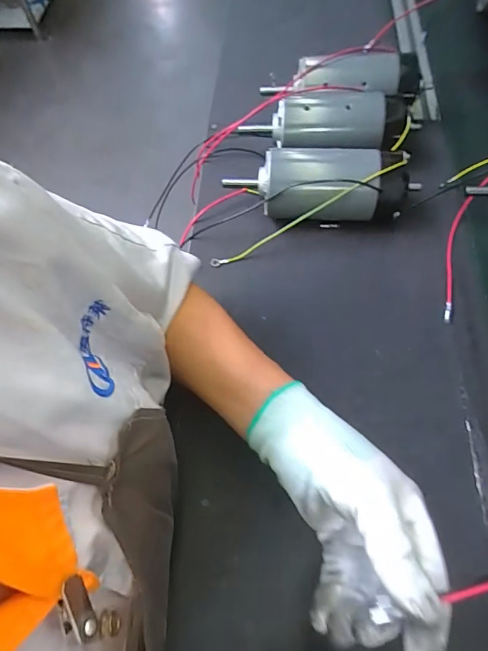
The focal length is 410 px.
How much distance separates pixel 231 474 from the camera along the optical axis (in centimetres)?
38.6

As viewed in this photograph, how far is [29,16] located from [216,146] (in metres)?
2.303

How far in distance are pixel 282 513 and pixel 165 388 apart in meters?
0.157

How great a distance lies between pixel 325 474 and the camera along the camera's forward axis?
26.3 centimetres

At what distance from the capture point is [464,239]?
48.9cm

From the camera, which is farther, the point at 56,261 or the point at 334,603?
the point at 334,603

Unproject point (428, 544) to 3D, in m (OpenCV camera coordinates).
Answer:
(0.113, 0.134, 0.252)

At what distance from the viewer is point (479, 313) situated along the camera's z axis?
445 millimetres

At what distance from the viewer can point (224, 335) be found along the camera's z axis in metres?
0.335

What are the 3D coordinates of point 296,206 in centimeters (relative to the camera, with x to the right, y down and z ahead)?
(6.5, -14.8, 50.7)

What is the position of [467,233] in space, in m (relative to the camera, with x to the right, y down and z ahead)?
(0.269, -0.110, 0.494)

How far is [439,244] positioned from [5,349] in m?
0.457

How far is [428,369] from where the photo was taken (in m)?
0.424

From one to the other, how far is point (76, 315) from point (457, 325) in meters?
0.391

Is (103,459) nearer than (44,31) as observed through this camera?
Yes

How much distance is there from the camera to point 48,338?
183 millimetres

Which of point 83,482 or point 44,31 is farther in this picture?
point 44,31

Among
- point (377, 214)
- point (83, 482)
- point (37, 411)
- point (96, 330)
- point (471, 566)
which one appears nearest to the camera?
point (37, 411)

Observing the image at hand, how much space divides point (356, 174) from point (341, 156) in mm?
35

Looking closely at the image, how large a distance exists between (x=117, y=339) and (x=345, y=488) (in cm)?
17.0

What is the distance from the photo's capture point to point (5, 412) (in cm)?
16.9

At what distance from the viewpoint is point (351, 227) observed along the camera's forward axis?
50.9 centimetres

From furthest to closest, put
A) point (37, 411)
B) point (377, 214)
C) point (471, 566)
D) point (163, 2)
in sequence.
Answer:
point (163, 2) > point (377, 214) > point (471, 566) > point (37, 411)
